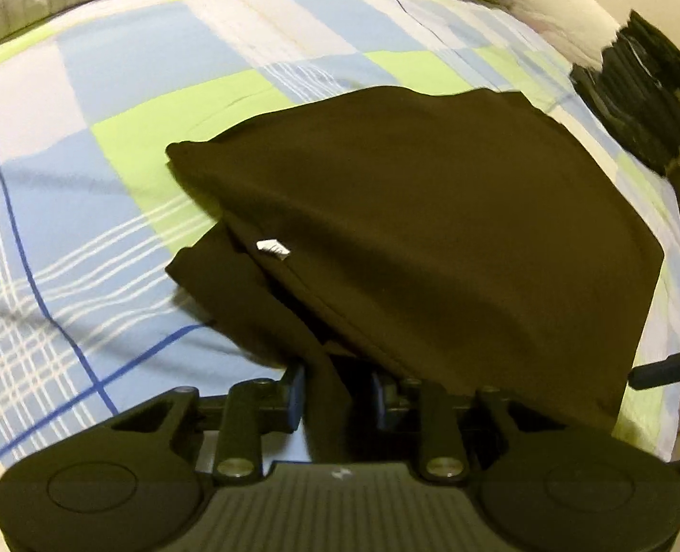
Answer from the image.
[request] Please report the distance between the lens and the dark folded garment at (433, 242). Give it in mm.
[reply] 200 millimeters
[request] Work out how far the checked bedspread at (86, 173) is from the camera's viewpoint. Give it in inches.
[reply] 6.5 inches
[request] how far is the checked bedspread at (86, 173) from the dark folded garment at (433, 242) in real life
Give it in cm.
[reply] 21.5 centimeters
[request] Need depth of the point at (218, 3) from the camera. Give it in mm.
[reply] 293 millimeters
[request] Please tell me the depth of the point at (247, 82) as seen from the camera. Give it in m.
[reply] 0.244 meters
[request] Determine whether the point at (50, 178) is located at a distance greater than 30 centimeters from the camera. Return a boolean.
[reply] false
